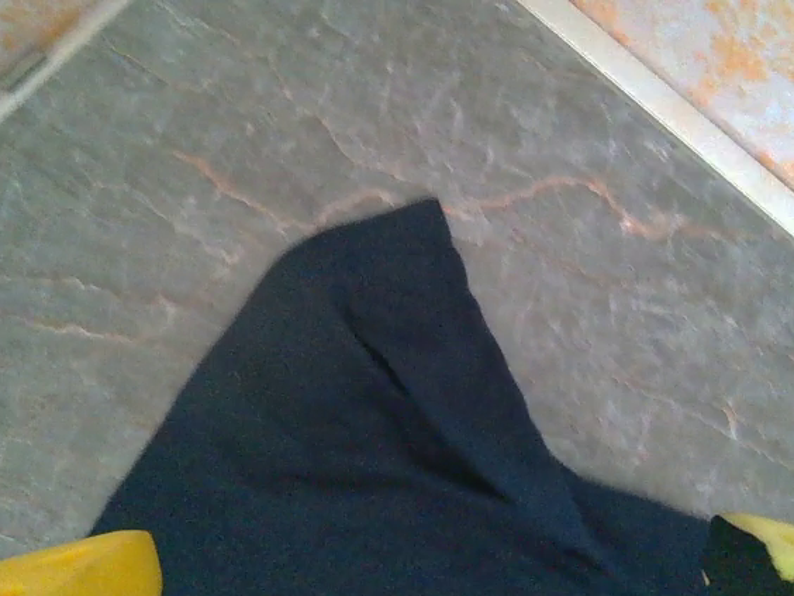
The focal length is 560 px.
Query: To grab the point at 373,467, do I steer left or right?
Options: left | right
Result: left
Query: What is the distance between the camera and the point at 373,467?
Options: 5.6 in | 10.2 in
Result: 10.2 in
